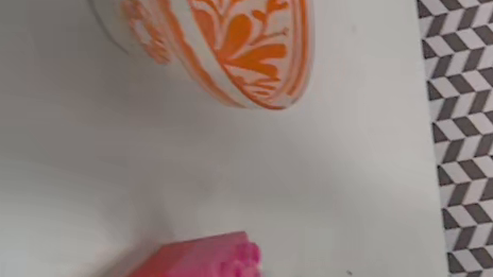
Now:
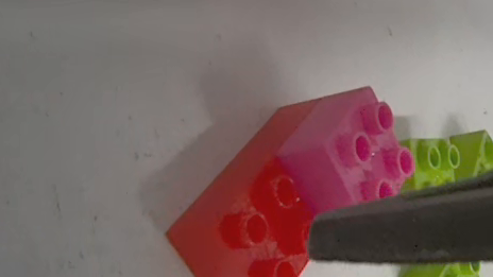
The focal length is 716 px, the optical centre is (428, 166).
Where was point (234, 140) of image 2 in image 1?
[128, 264]
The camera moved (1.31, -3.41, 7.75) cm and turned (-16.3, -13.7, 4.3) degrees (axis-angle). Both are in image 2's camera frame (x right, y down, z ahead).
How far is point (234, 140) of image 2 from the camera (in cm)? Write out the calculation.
Match in image 1: (128, 264)
Lens distortion: small, but non-square pixels can throw off triangulation
Depth by eye ≈ 22.9 cm
